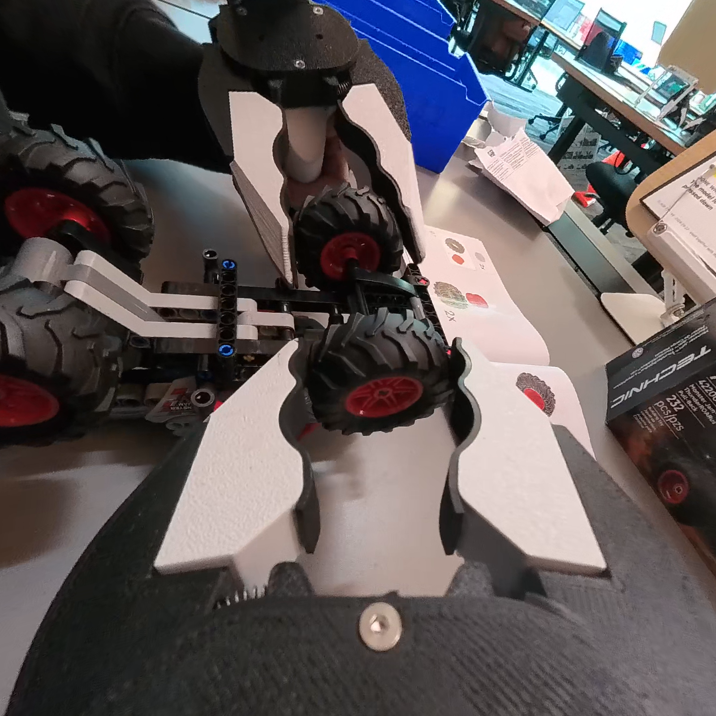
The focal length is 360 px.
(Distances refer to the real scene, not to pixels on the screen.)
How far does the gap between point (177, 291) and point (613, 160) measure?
129.06 inches

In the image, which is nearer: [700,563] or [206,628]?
[206,628]

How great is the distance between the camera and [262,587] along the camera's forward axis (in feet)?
0.220

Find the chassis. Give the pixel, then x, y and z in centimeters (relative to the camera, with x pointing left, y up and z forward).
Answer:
(224, 308), at (5.4, 2.0, 15.4)

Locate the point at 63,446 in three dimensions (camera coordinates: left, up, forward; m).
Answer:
(0.135, -0.042, 0.175)

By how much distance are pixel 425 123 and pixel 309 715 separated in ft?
1.816

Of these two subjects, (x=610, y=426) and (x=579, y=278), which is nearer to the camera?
(x=610, y=426)

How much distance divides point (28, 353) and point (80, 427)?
0.035 m

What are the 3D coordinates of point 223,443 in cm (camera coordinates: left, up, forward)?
(3.1, -2.0, 8.6)

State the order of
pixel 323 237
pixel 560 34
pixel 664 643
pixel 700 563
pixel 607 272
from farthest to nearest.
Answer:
pixel 560 34 → pixel 607 272 → pixel 700 563 → pixel 323 237 → pixel 664 643

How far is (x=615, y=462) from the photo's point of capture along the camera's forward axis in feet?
0.942

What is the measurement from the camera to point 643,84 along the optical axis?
157.63 inches

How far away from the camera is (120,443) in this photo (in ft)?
0.600

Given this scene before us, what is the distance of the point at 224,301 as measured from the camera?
0.155m

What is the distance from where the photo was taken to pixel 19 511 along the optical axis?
0.155 m

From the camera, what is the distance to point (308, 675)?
44mm

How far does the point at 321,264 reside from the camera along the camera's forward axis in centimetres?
17.5

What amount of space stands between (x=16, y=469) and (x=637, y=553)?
0.223m
